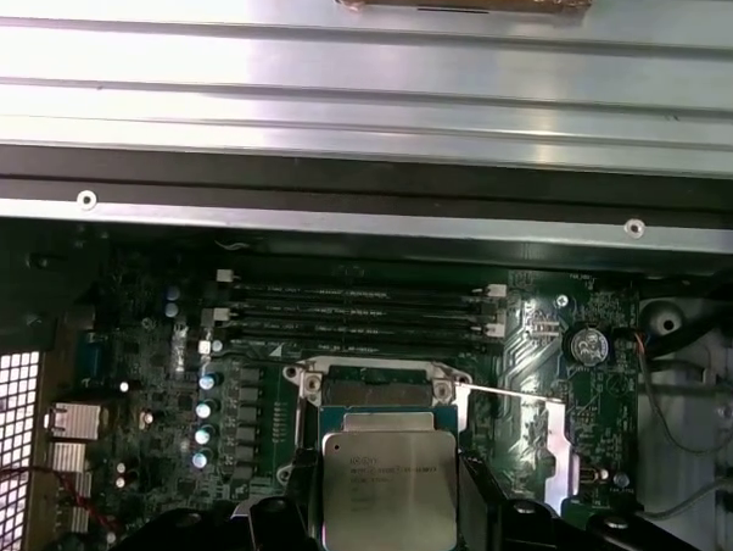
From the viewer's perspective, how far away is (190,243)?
0.251 metres

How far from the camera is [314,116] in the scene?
29.9 cm

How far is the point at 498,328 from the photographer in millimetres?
248

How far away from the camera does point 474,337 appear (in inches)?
10.27

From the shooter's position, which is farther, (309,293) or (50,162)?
(309,293)

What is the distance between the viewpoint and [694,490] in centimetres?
27.3

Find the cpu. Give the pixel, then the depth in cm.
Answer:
[389, 488], 14.5 cm

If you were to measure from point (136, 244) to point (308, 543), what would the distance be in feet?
0.711

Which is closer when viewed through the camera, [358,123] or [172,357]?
[172,357]

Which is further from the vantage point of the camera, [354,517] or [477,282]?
[477,282]

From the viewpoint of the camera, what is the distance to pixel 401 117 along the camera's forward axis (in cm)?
29.9

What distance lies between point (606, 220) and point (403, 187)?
51 mm

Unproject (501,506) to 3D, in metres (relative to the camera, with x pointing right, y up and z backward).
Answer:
(0.031, -0.053, -0.110)

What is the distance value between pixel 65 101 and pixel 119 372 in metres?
0.177

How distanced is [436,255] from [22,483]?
230mm

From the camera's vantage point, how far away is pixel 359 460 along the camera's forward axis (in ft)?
0.476

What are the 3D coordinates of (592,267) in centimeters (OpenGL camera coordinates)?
(12.2, 0.4, -26.0)

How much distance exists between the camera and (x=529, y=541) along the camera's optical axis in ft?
0.319
